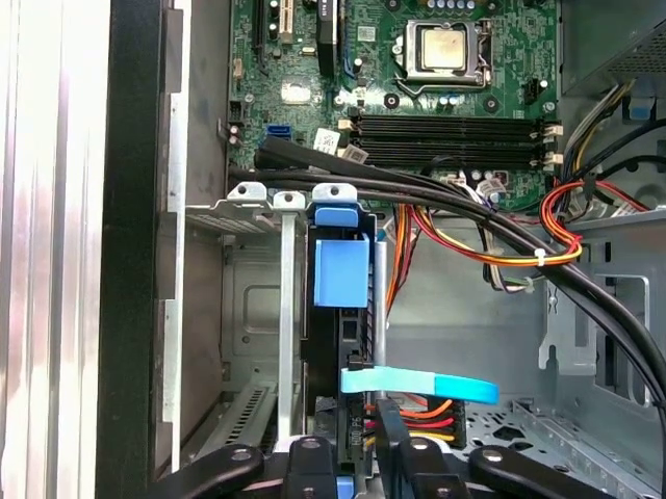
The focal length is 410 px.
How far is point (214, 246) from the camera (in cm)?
28.6
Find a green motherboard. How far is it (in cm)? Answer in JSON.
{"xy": [281, 87], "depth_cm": 30.4}
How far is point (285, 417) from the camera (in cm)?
16.1
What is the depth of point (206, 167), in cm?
26.2
